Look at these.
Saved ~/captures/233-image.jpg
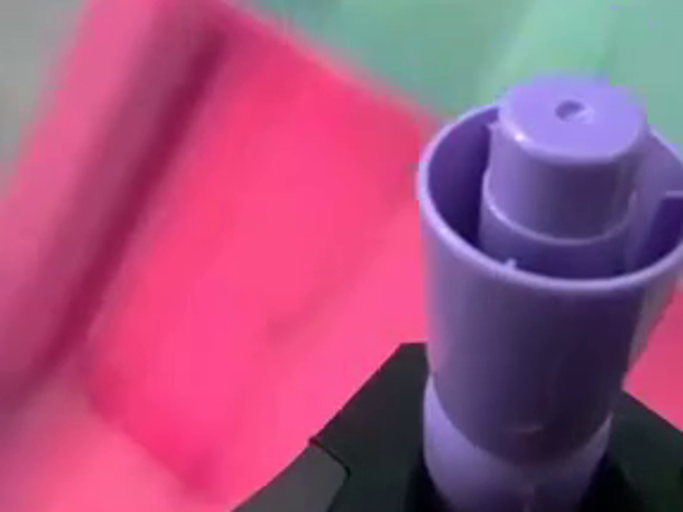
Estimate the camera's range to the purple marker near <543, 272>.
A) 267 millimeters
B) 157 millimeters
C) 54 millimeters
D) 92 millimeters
C)
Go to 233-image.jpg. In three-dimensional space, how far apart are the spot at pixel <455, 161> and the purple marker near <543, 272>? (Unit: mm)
11 millimeters
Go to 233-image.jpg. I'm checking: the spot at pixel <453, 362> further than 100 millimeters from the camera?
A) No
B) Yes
A)
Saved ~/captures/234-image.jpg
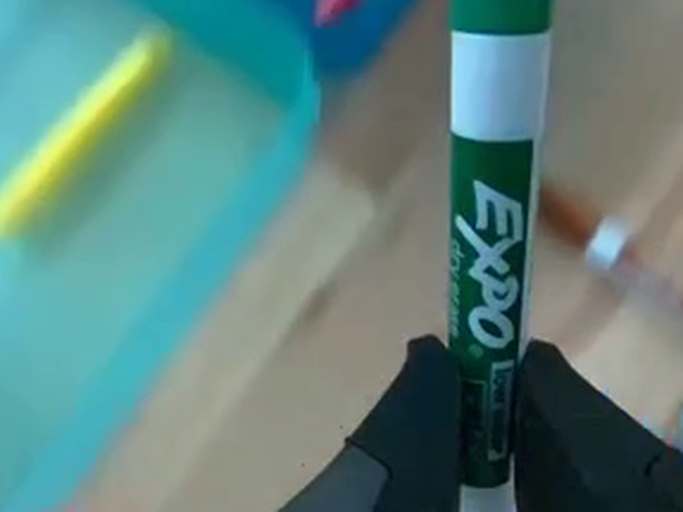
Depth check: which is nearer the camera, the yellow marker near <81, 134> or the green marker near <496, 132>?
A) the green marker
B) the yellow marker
A)
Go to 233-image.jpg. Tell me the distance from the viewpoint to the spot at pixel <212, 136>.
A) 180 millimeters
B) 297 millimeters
B)
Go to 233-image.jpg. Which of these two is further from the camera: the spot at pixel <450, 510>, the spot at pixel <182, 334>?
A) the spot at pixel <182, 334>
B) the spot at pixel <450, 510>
A)
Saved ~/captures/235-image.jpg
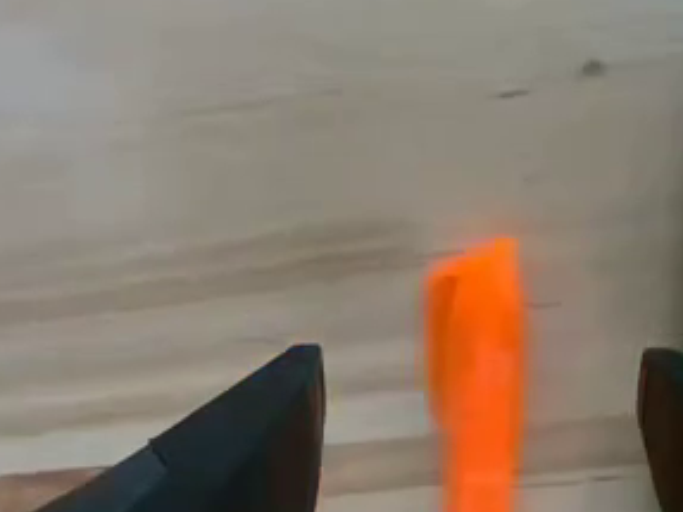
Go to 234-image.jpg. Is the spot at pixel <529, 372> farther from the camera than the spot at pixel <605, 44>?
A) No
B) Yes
A)
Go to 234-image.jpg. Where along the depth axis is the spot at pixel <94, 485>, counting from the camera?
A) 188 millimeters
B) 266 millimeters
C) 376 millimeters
B)
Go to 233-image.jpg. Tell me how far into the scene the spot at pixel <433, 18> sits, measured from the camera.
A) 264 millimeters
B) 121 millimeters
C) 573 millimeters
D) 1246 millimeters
A)
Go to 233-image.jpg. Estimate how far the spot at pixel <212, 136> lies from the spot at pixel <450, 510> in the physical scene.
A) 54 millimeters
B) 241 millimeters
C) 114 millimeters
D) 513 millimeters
B)
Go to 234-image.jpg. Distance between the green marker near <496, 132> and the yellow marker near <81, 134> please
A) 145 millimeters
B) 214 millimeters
B)
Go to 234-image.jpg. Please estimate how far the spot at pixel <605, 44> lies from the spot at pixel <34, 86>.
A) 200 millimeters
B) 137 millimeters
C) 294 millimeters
A)
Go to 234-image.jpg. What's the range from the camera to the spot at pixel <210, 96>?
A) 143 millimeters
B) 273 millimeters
B)
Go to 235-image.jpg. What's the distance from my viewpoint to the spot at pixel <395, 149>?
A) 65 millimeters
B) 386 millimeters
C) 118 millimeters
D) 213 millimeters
C)
